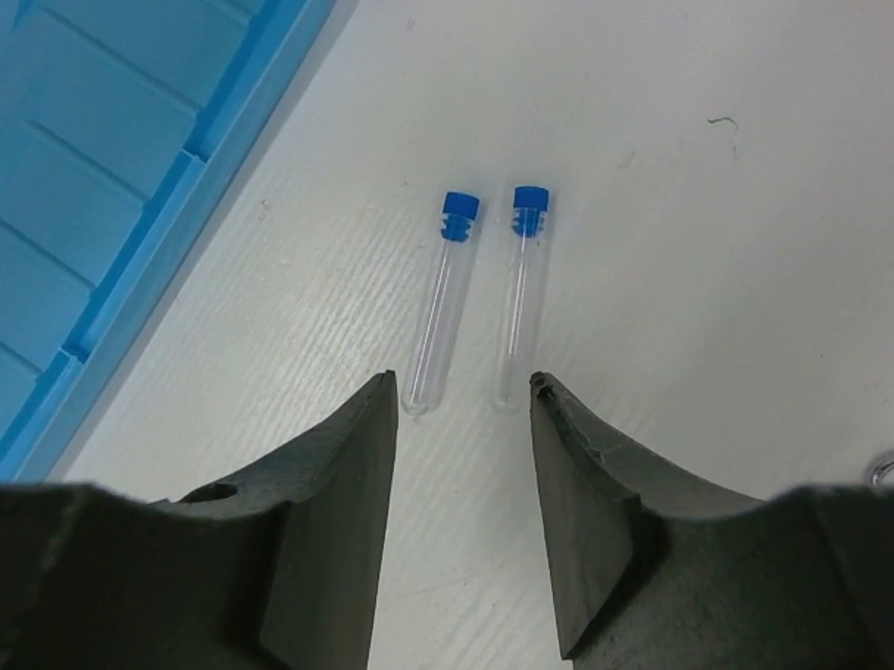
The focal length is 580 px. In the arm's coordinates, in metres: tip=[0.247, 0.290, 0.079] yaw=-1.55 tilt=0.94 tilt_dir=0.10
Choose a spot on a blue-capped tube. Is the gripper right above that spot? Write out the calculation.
Blue-capped tube: pixel (443, 306)
Where the gripper would land: (484, 371)
Gap right in the picture ≈ -0.015 m
Gap up in the picture ≈ 0.024 m
Picture right, in the arm's axes = (cos(yaw), sin(yaw)) = (cos(-1.55), sin(-1.55)) = (0.021, -1.000)
Picture up, in the arm's axes = (-sin(yaw), cos(yaw)) = (1.000, 0.021)
Move = gap right × picture right + gap up × picture up = -0.015 × (0.021, -1.000) + 0.024 × (1.000, 0.021) = (0.024, 0.016) m
Goal = tip + move = (0.247, 0.290) + (0.024, 0.016) = (0.271, 0.306) m
Distance to move = √(0.024² + 0.016²) = 0.029 m
Lined up (within 0.02 m)? 0.029 ≥ 0.02, so no
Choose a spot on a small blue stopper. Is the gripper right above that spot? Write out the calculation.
Small blue stopper: pixel (462, 207)
Where the gripper would land: (484, 371)
Gap right in the picture ≈ -0.007 m
Gap up in the picture ≈ 0.060 m
Picture right, in the arm's axes = (cos(yaw), sin(yaw)) = (cos(-1.55), sin(-1.55)) = (0.021, -1.000)
Picture up, in the arm's axes = (-sin(yaw), cos(yaw)) = (1.000, 0.021)
Move = gap right × picture right + gap up × picture up = -0.007 × (0.021, -1.000) + 0.060 × (1.000, 0.021) = (0.060, 0.008) m
Goal = tip + move = (0.247, 0.290) + (0.060, 0.008) = (0.307, 0.298) m
Distance to move = √(0.060² + 0.008²) = 0.061 m
Lined up (within 0.02 m)? 0.061 ≥ 0.02, so no
